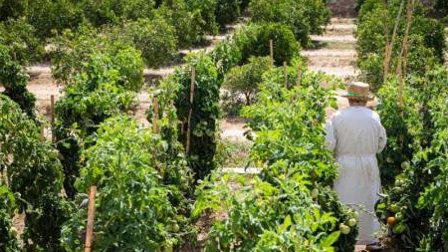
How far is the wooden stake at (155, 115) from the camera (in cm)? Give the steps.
Edge pixels: (155, 97), (156, 133)
Actual size ≈ 34.2 cm
Size in the image = √((156 − 155)² + (133 − 97)²) = 36 px
Focal length ≈ 790 px
Depth = focal length × actual size ÷ size in the image = 790 × 34.2 ÷ 36 = 750.5 cm
